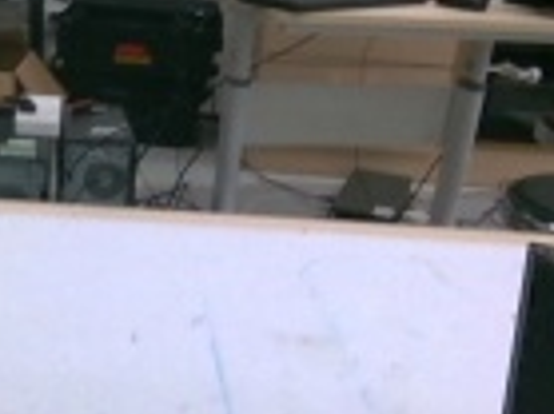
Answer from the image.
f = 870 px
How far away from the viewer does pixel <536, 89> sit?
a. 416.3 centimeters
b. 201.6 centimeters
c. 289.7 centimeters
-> c
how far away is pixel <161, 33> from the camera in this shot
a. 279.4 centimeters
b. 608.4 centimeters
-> a
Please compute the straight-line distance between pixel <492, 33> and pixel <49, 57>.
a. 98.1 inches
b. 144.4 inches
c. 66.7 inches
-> c
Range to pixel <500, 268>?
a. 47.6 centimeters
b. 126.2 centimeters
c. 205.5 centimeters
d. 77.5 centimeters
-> a
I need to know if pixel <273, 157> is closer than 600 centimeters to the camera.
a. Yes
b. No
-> a
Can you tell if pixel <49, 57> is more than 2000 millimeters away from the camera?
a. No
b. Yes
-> b
